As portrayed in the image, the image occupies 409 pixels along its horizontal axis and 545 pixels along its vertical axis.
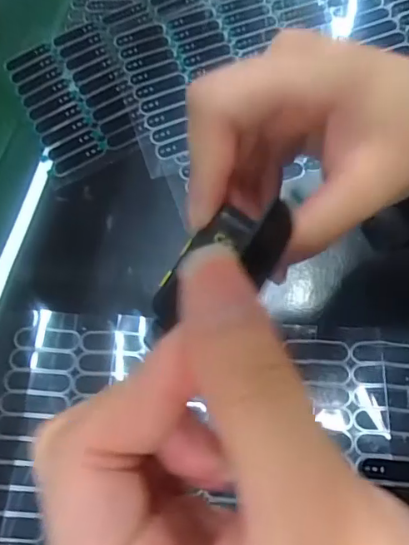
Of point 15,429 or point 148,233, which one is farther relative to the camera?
point 148,233

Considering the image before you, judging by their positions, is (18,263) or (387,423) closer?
(387,423)

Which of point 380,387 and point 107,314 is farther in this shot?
point 107,314

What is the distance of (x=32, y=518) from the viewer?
0.903ft

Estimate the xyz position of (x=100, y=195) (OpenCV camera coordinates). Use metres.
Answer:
(-0.072, -0.054, 0.360)

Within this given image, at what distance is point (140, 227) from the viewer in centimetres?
35.0

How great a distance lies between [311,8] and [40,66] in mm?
215

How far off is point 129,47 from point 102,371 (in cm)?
25.1

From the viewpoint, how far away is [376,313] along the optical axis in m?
0.31

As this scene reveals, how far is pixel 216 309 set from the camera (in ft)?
0.30

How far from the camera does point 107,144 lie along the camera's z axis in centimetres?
37.2

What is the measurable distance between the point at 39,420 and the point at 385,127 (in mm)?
246

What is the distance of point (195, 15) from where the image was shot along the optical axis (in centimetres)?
40.9

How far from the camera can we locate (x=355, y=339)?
30.0 centimetres

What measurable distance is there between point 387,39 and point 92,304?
11.59 inches

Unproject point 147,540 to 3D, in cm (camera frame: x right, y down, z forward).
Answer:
(-1.0, 4.7, 8.8)

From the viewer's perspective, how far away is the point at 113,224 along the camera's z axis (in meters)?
0.35

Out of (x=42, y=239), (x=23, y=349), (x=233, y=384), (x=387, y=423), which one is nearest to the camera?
(x=233, y=384)

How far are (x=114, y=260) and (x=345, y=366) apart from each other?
163mm

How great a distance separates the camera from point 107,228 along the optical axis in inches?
13.77

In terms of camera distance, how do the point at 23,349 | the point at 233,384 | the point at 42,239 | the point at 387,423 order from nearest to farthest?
the point at 233,384 < the point at 387,423 < the point at 23,349 < the point at 42,239

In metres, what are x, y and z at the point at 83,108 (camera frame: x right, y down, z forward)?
(-0.089, -0.121, 0.386)
